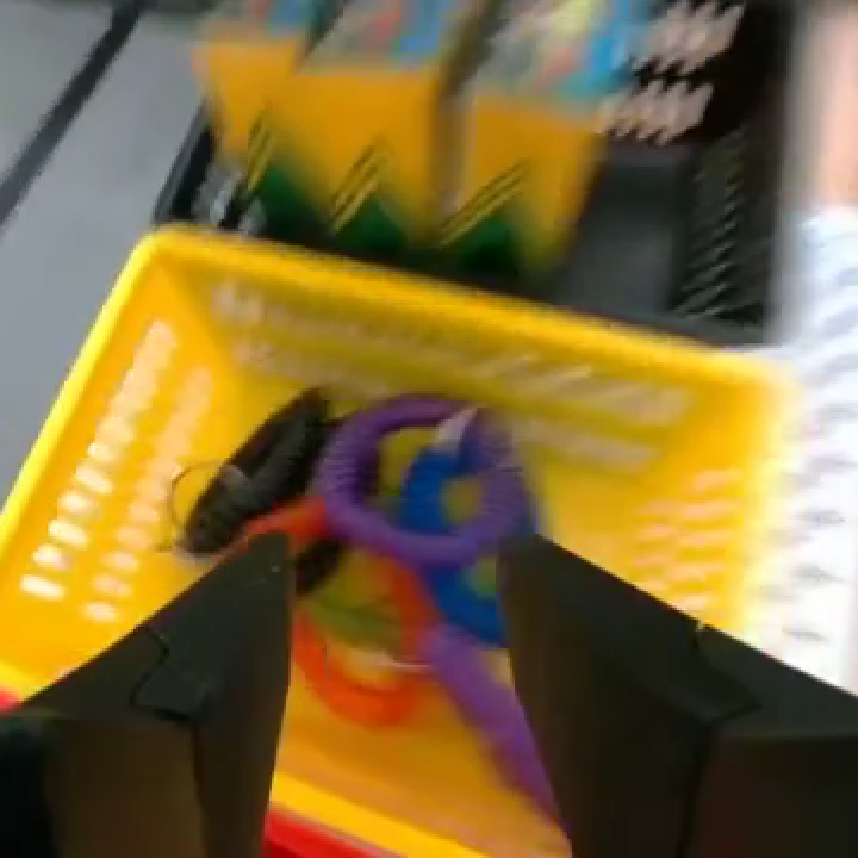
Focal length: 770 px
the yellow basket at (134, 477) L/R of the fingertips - Left.
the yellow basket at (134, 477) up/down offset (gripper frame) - Down: 2.4 cm.
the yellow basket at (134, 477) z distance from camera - 20.3 cm.
